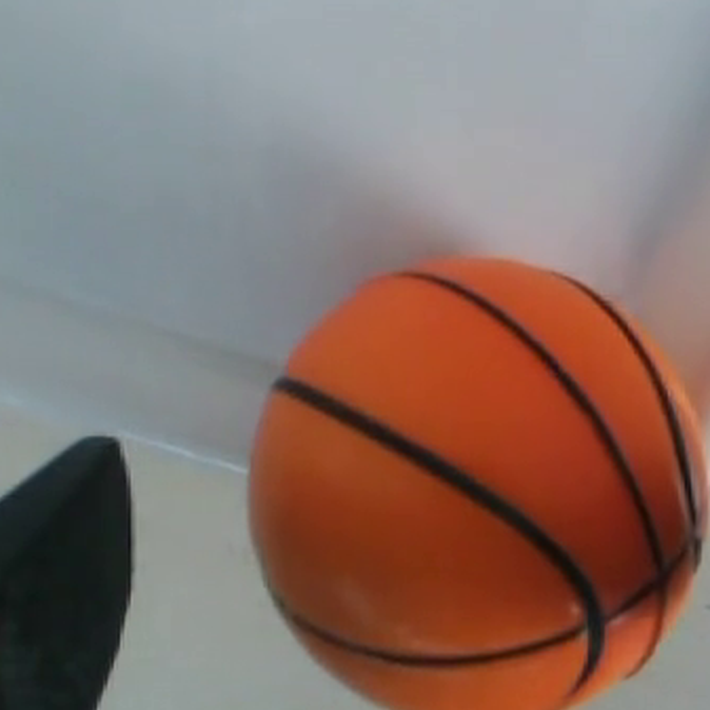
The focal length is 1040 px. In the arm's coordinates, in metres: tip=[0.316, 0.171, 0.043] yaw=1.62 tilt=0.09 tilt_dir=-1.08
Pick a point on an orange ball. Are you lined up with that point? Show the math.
Orange ball: pixel (479, 485)
Going straight down, the gripper lands at: (449, 512)
Gap right in the image: about 0.003 m
Gap up in the image: about 0.008 m
Image right, in the arm's axes = (cos(yaw), sin(yaw)) = (cos(1.62), sin(1.62)) = (-0.049, 0.999)
Image up, in the arm's axes = (-sin(yaw), cos(yaw)) = (-0.999, -0.049)
Move = gap right * image right + gap up * image up = 0.003 * (-0.049, 0.999) + 0.008 * (-0.999, -0.049) = (-0.008, 0.003) m
Target = tip + move = (0.316, 0.171) + (-0.008, 0.003) = (0.308, 0.174) m
Length of the move = sqrt((-0.008)^2 + 0.003^2) = 0.009 m
Lined up (within 0.02 m)? 0.009 < 0.02, so yes
